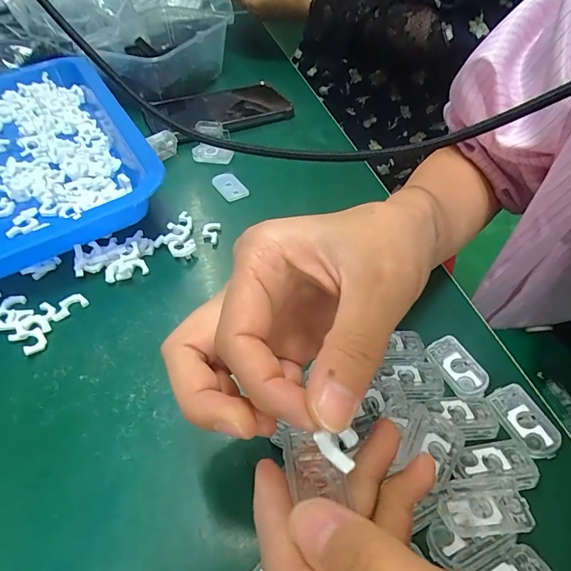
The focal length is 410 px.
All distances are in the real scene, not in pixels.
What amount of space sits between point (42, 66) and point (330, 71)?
1.246 ft

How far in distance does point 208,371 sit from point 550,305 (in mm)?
299

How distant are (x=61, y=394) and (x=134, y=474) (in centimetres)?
6.6

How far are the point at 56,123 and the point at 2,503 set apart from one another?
34.5cm

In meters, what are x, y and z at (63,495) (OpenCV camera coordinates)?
(-0.103, 0.098, 0.192)

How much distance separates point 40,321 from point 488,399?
26.4cm

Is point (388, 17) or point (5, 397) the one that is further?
point (388, 17)

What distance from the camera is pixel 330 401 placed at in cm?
12.1

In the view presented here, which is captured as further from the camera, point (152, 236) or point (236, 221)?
point (236, 221)

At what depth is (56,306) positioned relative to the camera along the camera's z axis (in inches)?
10.33

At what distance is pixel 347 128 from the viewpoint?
630 mm

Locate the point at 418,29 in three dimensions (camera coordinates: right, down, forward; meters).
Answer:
(0.153, -0.294, 0.473)

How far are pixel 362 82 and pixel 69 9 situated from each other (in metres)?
0.389

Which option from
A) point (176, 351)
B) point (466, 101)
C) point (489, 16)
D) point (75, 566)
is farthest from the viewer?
point (489, 16)

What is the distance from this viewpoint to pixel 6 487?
19.4cm

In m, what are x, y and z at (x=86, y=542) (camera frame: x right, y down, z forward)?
(-0.087, 0.112, 0.179)

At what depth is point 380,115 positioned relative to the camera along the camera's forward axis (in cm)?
61.9

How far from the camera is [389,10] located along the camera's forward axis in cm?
48.2

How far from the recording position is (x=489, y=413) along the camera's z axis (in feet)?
0.701

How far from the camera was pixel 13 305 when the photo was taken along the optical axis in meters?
0.265

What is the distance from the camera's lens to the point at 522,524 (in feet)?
0.563

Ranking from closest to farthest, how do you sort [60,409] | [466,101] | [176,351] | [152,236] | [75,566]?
[176,351] < [75,566] < [60,409] < [466,101] < [152,236]

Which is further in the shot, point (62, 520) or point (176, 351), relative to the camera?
point (62, 520)
